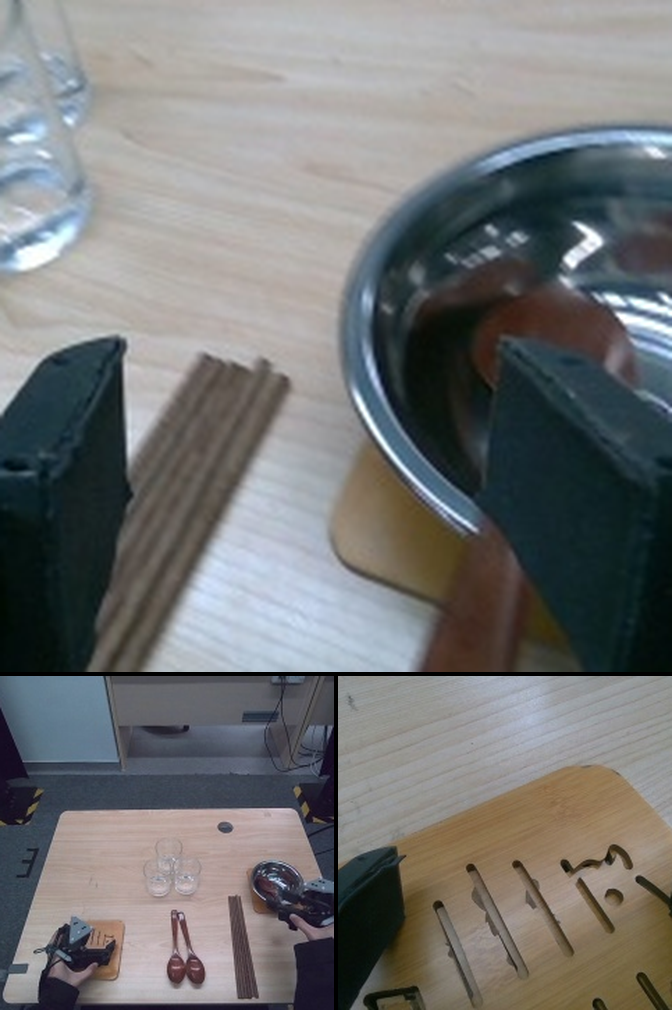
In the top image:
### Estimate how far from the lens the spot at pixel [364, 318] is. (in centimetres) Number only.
19

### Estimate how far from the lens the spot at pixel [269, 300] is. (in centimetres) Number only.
26

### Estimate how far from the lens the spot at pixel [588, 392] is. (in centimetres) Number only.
9

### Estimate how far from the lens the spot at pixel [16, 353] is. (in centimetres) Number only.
26

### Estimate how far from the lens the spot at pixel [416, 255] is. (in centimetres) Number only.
21

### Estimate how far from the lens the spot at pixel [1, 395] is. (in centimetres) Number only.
25

